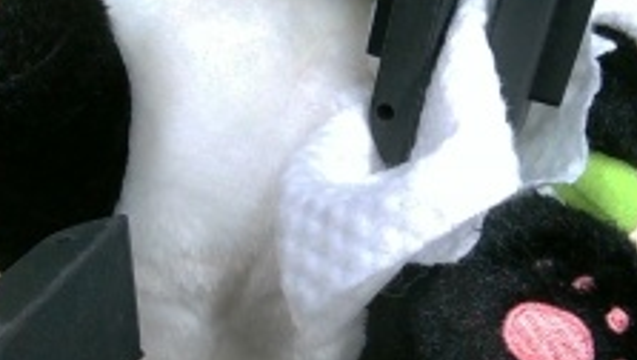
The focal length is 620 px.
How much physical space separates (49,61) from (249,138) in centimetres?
3.6

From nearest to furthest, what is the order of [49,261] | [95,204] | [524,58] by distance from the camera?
1. [49,261]
2. [524,58]
3. [95,204]

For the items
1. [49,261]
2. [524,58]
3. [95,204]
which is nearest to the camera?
[49,261]

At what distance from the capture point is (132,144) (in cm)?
12.1

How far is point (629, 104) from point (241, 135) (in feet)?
0.248

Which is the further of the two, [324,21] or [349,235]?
[324,21]

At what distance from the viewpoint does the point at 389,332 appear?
0.301 ft

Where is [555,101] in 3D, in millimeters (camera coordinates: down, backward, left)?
(-13, -104, -40)

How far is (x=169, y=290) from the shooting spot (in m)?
0.119

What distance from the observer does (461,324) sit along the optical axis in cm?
8.5

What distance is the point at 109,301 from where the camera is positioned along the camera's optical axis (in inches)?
3.28

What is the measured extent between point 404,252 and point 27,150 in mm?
61

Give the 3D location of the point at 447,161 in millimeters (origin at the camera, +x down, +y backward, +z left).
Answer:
(-3, -85, -18)

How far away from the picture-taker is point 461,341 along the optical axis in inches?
3.32

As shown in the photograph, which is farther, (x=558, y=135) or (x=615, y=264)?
(x=558, y=135)

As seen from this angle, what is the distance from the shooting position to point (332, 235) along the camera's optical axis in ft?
0.300

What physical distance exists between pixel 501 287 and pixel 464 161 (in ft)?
0.064

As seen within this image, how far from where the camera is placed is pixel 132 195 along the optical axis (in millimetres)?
121

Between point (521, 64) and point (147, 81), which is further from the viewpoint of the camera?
point (147, 81)

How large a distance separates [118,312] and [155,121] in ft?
0.146

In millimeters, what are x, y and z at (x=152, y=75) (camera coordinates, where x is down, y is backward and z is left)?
(-20, -121, 32)

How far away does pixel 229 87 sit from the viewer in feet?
0.389

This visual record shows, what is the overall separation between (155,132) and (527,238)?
7.0 centimetres
